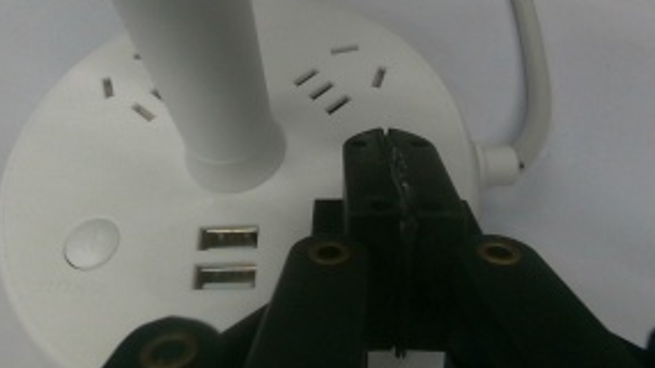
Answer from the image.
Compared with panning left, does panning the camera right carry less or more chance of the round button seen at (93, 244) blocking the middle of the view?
less
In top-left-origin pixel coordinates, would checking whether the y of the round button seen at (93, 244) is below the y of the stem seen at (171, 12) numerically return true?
no
